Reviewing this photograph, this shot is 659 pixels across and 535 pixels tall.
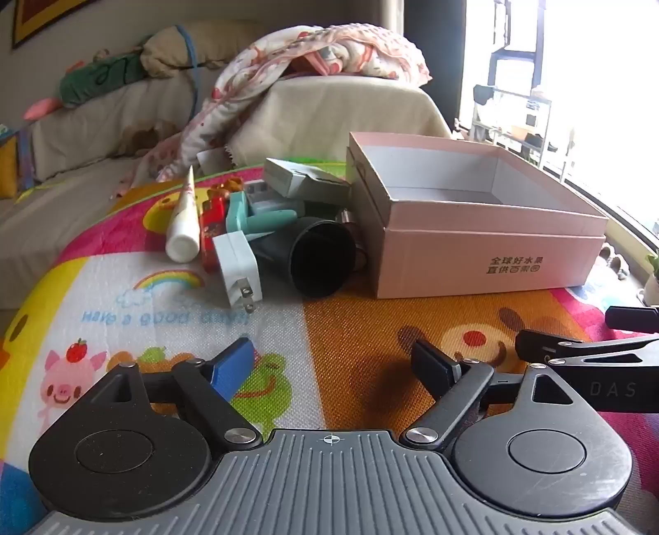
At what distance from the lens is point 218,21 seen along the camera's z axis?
29.97 inches

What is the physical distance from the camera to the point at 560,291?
0.203m

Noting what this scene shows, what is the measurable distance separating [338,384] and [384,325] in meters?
0.050

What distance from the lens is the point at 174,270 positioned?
0.701ft

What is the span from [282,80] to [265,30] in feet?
2.268

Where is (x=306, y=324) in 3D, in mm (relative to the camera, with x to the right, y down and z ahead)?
(-14, 31, 180)

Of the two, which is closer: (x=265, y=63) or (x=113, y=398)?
(x=113, y=398)

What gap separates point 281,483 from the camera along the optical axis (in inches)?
1.77

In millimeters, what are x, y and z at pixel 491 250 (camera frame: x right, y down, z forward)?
(102, -13, 178)

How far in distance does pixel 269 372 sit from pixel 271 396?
15 millimetres

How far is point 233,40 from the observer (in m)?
0.777

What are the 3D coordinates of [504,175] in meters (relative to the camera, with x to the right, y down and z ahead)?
(0.213, -0.117, 0.322)

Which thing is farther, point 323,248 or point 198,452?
point 323,248

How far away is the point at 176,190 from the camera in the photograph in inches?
13.77

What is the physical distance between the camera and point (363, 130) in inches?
17.12

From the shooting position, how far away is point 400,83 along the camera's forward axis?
16.94 inches

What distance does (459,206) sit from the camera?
16.1cm

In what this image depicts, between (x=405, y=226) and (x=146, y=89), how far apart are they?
43.57 inches

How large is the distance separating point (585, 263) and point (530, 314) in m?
0.081

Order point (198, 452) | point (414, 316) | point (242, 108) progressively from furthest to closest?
1. point (242, 108)
2. point (414, 316)
3. point (198, 452)

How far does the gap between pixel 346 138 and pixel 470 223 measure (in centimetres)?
32.9

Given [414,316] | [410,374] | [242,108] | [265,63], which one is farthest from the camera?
[242,108]

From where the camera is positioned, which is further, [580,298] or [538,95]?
[538,95]
